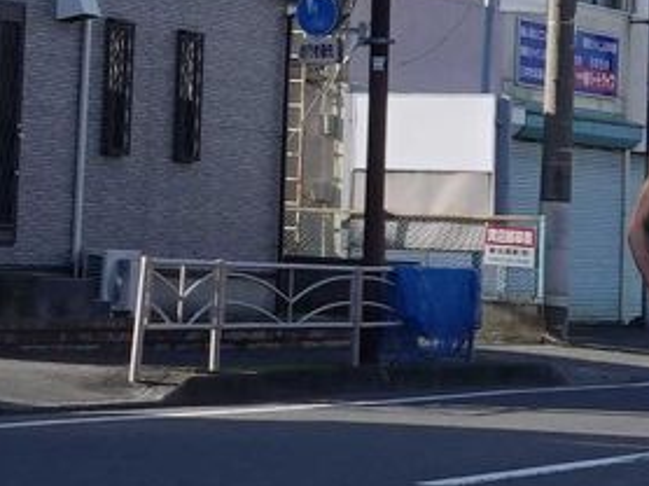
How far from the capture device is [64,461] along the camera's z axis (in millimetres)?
12378

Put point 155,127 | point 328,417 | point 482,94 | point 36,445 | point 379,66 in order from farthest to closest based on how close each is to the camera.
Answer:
point 482,94
point 155,127
point 379,66
point 328,417
point 36,445

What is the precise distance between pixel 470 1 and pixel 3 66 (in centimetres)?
1323

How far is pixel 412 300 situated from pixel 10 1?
18.2 ft

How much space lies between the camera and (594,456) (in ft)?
44.8

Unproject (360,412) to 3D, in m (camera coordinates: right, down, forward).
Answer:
(0.27, 1.25, 16.94)

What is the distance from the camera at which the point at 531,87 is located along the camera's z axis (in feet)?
119

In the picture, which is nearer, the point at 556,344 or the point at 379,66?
the point at 379,66

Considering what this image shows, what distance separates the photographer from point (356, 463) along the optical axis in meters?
12.8

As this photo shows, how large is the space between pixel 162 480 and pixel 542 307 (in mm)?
17330

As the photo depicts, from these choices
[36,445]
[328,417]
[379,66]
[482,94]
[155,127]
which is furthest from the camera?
[482,94]

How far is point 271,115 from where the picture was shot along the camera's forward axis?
28012 mm

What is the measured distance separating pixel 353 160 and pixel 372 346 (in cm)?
1173

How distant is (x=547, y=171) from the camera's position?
2743 cm

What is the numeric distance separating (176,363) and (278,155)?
8.22 metres

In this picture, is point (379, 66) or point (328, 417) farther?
point (379, 66)

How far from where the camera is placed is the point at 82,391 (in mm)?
17377

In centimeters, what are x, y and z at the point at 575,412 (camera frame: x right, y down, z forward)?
(196, 132, 1793)

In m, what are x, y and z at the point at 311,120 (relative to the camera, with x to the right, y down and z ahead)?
(-0.18, -1.75, 32.72)

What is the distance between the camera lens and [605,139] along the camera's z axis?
37178 mm

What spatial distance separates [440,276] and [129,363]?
3879 mm

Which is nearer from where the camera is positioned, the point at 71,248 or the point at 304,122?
the point at 71,248

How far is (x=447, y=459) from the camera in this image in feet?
43.3
